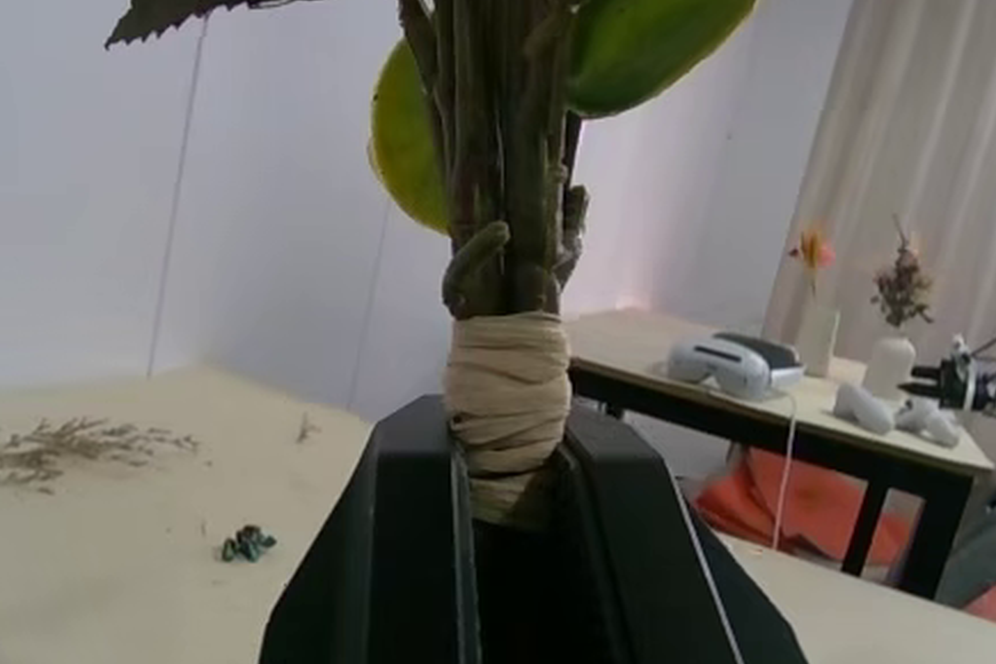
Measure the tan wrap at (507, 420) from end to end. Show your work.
Real span: about 1.8 cm
Edge pixels: (503, 317), (512, 512)
Apparent span = sqrt((512 - 503)^2 + (512 - 317)^2) = 195 px
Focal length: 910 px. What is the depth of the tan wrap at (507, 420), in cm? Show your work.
Distance = focal length * real span / apparent span = 910 * 1.8 / 195 = 8.4 cm
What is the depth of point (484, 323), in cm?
8.2
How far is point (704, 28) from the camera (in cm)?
8.6
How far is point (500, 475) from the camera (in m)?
0.082
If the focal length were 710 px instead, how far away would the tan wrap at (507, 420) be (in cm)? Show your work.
Distance = focal length * real span / apparent span = 710 * 1.8 / 195 = 6.6 cm
